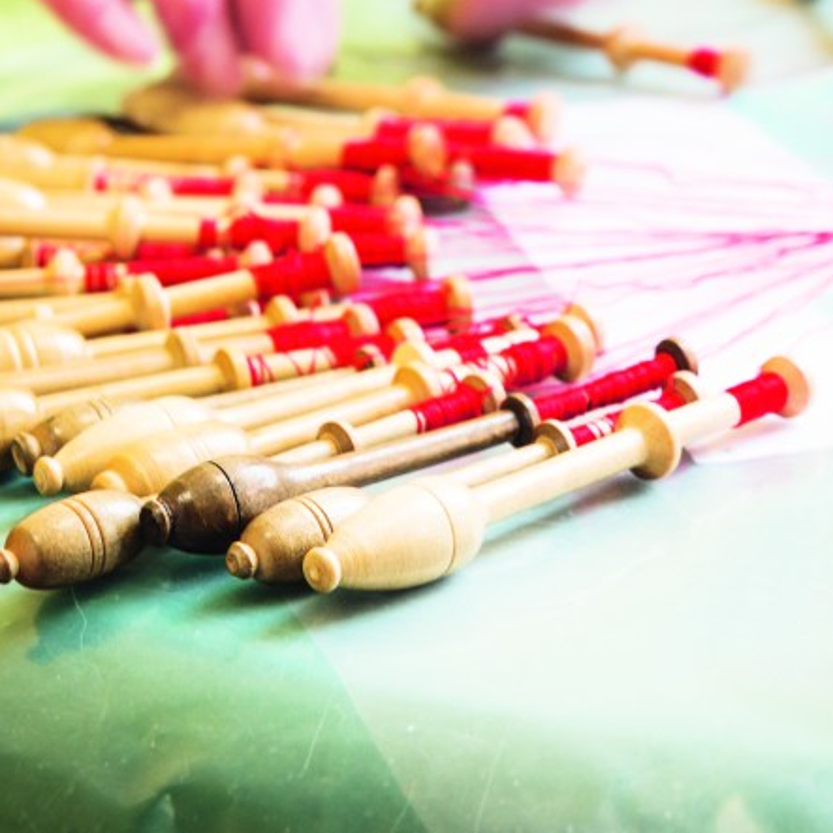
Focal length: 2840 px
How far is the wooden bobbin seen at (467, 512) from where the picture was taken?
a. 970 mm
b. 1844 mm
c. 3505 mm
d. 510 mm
d

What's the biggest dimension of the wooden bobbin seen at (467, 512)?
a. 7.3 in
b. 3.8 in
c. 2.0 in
b

